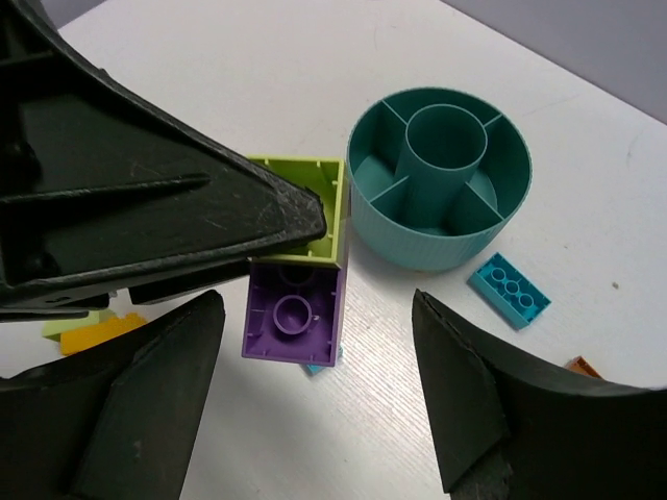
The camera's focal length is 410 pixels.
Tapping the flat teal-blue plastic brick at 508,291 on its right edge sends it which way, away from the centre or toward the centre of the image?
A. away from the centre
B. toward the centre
B
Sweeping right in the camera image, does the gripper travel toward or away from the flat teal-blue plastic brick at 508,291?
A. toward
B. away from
A
